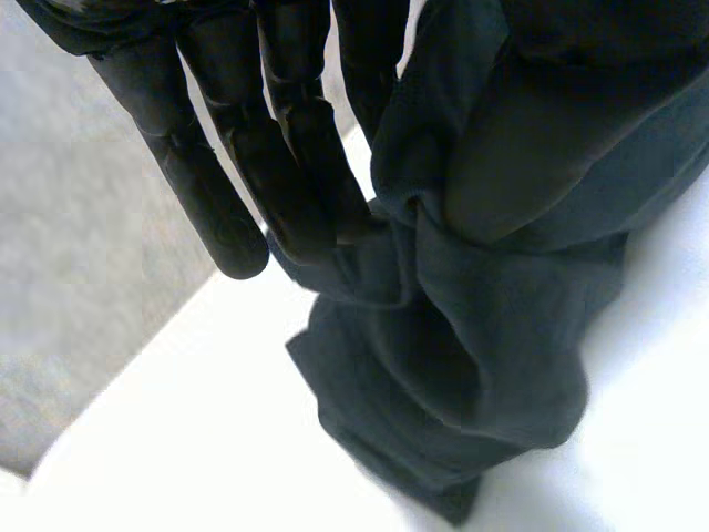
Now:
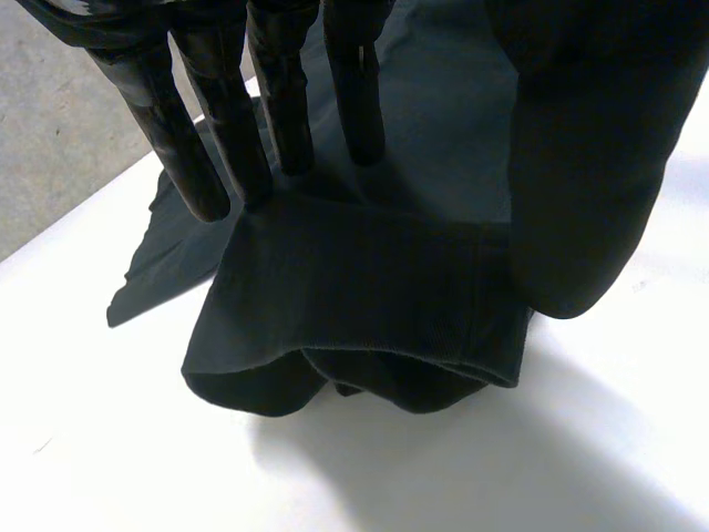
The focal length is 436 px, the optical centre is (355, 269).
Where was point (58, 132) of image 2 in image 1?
[146, 255]
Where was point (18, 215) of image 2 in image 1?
[115, 342]
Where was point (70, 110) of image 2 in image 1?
[155, 231]
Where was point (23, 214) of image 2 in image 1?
[120, 340]
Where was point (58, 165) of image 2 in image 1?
[148, 286]
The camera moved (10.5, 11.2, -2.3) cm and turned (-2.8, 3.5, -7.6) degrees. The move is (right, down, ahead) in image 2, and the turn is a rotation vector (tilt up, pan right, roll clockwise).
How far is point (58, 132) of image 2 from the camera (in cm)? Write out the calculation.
In image 1: (146, 255)
Lens distortion: small
With the camera's turn undone = (146, 255) rotated by (2.8, -3.5, 7.6) degrees = (117, 203)
Shift in y = 203 - 132 = 71 px
Pixels from centre = 203 - 269 = -66 px
Depth = (focal length * move down - pixels from centre * move ahead) / shift = (436 * 11.2 - (-66) * (-2.3)) / 71 = (4883.2 - 151.8) / 71 = 4731.4 / 71 = 66.6 cm
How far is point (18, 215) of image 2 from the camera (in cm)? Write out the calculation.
In image 1: (115, 342)
Lens distortion: small
With the camera's turn undone = (115, 342) rotated by (2.8, -3.5, 7.6) degrees = (74, 288)
Shift in y = 288 - 215 = 73 px
Pixels from centre = 288 - 269 = 19 px
Depth = (focal length * move down - pixels from centre * move ahead) / shift = (436 * 11.2 - 19 * (-2.3)) / 73 = (4883.2 - (-43.7)) / 73 = 4926.9 / 73 = 67.5 cm
